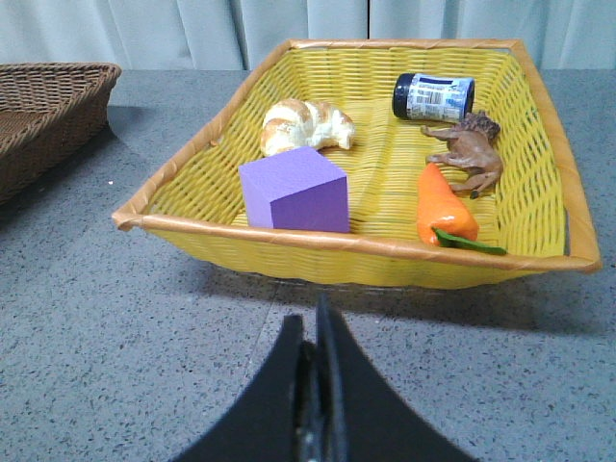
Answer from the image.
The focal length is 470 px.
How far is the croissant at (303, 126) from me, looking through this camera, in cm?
46.0 cm.
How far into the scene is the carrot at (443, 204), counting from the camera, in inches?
I'd say 13.0 in.
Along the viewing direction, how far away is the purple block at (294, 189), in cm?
Somewhere near 31.8 cm.
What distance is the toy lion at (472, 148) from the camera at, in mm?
The depth is 424 mm.
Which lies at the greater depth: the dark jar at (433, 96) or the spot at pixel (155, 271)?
The dark jar at (433, 96) lies farther out.
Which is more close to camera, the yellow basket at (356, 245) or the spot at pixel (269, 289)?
The closer one is the yellow basket at (356, 245).
